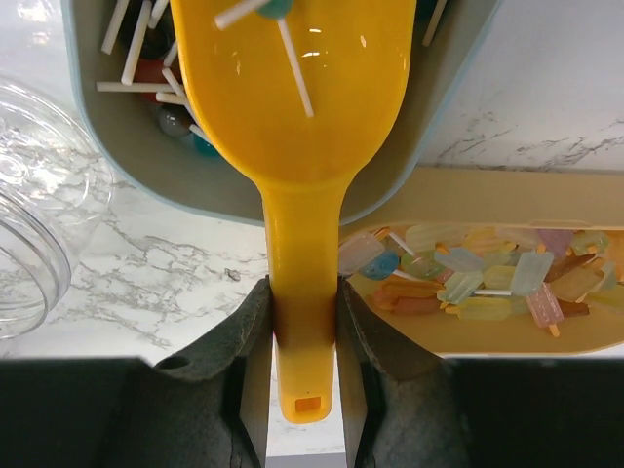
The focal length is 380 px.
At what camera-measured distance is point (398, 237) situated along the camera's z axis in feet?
0.60

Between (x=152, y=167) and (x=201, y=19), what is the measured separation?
62mm

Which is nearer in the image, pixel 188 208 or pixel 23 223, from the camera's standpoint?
pixel 188 208

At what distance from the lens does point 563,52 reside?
5.55 inches

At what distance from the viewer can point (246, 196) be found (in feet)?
0.47

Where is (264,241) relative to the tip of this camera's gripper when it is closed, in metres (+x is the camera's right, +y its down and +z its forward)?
(-0.023, -0.017, 0.058)

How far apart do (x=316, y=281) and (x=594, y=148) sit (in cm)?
14.8

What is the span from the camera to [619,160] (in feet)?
0.58

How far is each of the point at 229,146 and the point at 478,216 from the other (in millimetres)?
94

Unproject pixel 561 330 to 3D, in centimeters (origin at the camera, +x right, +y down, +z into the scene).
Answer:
(14.8, 5.6, 22.2)

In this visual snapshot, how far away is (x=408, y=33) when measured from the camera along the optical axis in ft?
0.28

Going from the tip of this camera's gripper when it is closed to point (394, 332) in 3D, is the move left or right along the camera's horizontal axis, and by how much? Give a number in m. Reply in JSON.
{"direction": "right", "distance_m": 0.022}

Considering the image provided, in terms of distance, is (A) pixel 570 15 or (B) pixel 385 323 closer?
(B) pixel 385 323

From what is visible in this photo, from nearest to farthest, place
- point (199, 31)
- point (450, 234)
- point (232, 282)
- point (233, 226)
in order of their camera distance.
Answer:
point (199, 31)
point (450, 234)
point (233, 226)
point (232, 282)

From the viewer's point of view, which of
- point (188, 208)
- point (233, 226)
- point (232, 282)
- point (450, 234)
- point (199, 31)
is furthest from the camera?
point (232, 282)

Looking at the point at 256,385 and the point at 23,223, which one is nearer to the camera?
the point at 256,385

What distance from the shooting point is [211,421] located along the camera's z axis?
0.05 m

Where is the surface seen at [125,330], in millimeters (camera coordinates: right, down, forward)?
(-129, 66, 264)

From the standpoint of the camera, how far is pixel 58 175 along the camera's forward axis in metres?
0.17

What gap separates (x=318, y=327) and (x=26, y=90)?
5.60 inches

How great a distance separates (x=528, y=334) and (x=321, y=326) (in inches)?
6.21

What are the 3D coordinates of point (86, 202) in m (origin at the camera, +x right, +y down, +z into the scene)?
(-0.109, -0.016, 0.184)

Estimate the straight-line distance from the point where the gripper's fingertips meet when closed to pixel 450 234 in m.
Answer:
0.08

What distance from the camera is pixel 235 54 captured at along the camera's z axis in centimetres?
8.8

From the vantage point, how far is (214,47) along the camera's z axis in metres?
0.09

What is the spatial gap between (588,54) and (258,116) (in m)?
0.13

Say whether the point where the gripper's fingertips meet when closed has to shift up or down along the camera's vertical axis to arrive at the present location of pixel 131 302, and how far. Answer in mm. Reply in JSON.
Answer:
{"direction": "down", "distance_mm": 23}
